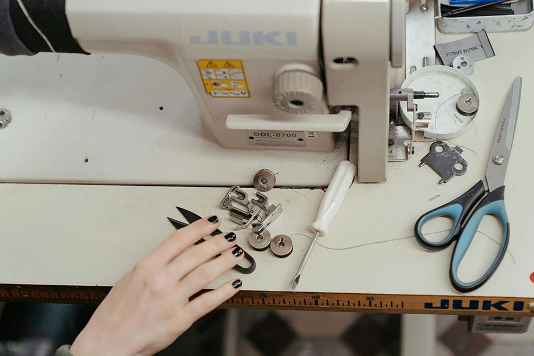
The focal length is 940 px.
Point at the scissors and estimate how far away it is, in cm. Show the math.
Position in the image: (479, 200)
Endpoints: (451, 282), (519, 76)
Span in pixels = √((519 - 451)² + (282 - 76)²) = 217 px
True span ≈ 20.8 cm
Depth = focal length · true span / span in pixels = 940 · 20.8 / 217 = 90.1 cm
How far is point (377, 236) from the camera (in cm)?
90.6
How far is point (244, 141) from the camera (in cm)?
96.1
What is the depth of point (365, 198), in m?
0.931
